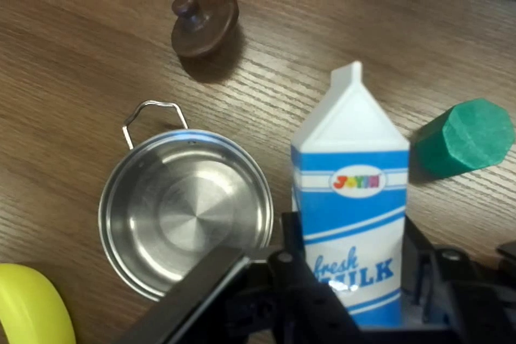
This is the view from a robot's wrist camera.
Find the true width of the green block at (468, 136). Tell me briefly. Answer: Edge to edge, the green block at (468, 136) spans 4 centimetres.
The yellow banana at (22, 295) or the milk carton at (350, 147), farther from camera? Answer in a sentence. Answer: Seen from the camera, of the yellow banana at (22, 295) and the milk carton at (350, 147) the further one is the yellow banana.
Work out which of the metal pot at (186, 199) and the green block at (468, 136) is closer to the camera. Answer in a sentence. Answer: Out of the metal pot at (186, 199) and the green block at (468, 136), closest to the camera is the green block.
